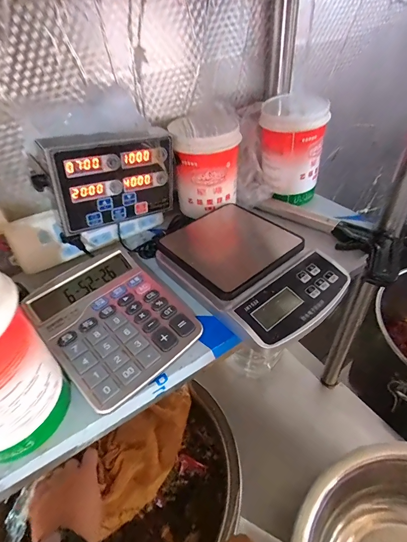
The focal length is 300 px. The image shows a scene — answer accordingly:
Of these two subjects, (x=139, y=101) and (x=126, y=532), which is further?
(x=126, y=532)

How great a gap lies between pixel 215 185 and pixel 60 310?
0.276 meters

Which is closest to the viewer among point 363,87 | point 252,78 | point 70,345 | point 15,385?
point 15,385

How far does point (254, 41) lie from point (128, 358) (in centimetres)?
51.4

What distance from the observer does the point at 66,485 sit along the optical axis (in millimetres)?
443

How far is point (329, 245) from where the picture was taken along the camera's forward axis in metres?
0.481

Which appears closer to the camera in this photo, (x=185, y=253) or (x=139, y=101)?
(x=139, y=101)

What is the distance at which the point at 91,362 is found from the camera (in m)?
0.315

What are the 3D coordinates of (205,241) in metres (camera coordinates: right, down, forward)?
(0.003, -0.057, 0.596)

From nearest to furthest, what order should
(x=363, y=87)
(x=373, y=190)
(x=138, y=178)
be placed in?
(x=138, y=178) < (x=363, y=87) < (x=373, y=190)

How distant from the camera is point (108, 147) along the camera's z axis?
361 mm

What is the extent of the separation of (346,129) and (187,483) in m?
0.966

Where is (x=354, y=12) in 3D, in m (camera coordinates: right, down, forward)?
(0.276, -0.473, 0.554)

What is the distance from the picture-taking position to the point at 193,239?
1.957 feet

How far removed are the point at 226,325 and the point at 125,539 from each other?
523 mm

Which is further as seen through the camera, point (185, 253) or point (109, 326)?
point (185, 253)

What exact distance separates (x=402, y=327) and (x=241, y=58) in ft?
3.108

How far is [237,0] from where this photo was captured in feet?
1.406

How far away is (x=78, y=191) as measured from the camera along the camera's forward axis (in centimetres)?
37.1

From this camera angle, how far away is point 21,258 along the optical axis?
410 mm

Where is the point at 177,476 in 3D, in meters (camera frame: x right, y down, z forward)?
(-0.052, 0.420, 0.618)

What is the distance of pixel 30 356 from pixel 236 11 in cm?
52.1

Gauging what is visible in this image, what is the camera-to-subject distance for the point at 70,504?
433 mm
